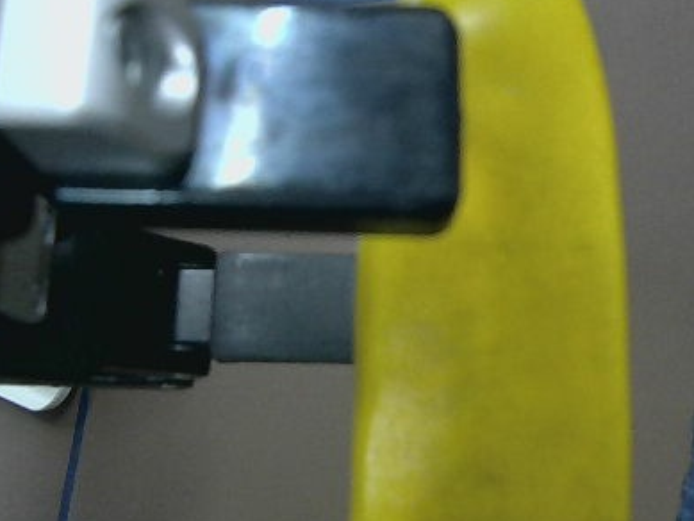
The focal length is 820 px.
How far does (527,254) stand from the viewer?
0.11 m

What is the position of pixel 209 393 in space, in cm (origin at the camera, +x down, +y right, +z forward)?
(7.9, -8.1, 49.3)

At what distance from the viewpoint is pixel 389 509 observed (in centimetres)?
11.1

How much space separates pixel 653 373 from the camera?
0.34m

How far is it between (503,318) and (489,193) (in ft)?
0.06

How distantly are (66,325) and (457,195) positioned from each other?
8.8 centimetres

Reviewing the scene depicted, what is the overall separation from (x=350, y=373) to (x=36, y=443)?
0.28m

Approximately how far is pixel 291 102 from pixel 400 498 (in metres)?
0.06

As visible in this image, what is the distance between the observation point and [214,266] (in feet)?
0.55

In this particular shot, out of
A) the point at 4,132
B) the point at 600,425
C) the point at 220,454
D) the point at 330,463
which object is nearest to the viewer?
the point at 4,132

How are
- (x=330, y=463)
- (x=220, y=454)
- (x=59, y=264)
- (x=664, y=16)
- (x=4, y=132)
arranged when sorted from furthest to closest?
(x=220, y=454), (x=330, y=463), (x=664, y=16), (x=59, y=264), (x=4, y=132)

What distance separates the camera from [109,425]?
0.55m

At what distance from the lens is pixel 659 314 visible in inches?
13.26

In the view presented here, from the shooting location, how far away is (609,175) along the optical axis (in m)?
0.12

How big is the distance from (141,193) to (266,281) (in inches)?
3.25

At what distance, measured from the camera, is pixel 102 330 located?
0.15 meters

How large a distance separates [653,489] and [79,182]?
30.6 centimetres

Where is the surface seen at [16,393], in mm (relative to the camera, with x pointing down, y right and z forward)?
(96, -237, 603)

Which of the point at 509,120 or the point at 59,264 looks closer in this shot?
the point at 509,120

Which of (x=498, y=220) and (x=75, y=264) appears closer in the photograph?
(x=498, y=220)

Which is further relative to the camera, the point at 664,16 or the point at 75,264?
the point at 664,16

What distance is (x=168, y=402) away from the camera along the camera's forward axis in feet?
1.69

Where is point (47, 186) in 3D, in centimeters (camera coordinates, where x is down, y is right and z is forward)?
(-0.7, -2.9, 8.3)
